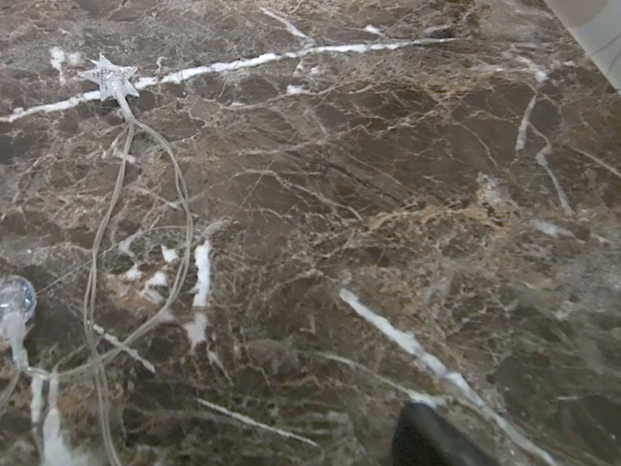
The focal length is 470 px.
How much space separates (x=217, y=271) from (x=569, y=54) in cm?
24.5

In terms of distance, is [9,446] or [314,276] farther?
[314,276]

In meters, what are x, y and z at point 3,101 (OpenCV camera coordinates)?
(-0.144, -0.057, 0.190)

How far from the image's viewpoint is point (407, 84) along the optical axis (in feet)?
0.879

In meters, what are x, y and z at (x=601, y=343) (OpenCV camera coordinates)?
(0.100, 0.035, 0.220)

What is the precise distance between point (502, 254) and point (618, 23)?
0.809 ft

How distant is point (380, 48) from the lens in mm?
277

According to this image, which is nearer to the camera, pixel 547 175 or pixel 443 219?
pixel 443 219

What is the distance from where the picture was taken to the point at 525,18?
32.3cm

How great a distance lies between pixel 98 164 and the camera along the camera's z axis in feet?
0.623

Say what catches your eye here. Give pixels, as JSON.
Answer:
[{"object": "string light", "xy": [10, 301]}]

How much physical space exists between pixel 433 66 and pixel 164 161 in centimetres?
16.1

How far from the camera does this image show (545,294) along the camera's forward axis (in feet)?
0.734

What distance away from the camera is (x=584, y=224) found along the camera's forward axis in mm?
249

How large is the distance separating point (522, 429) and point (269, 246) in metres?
0.098

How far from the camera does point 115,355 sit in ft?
0.519

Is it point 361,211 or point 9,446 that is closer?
point 9,446

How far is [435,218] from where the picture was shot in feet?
0.747
